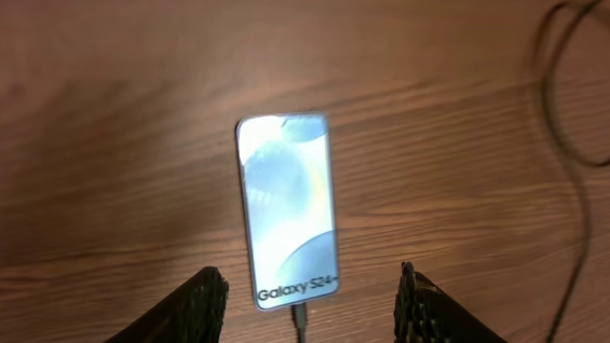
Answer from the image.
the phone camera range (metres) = 0.29
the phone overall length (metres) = 0.16
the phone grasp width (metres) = 0.07
